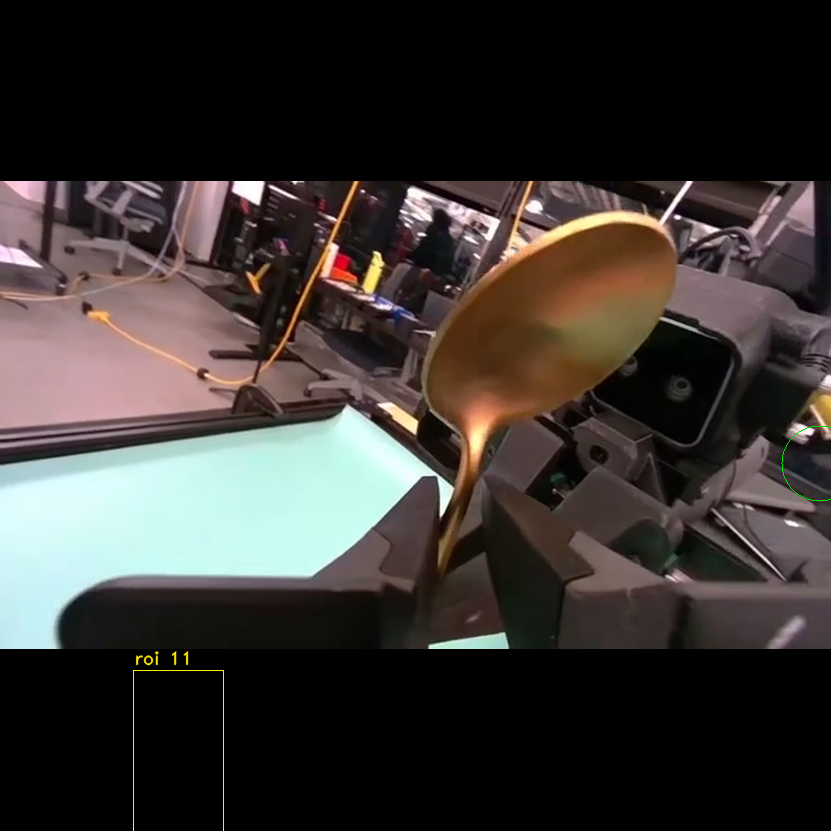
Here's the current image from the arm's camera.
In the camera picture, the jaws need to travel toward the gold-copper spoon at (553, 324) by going up.
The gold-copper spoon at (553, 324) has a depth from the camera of 10 centimeters.
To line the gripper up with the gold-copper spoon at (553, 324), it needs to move 2 centimeters to the right.
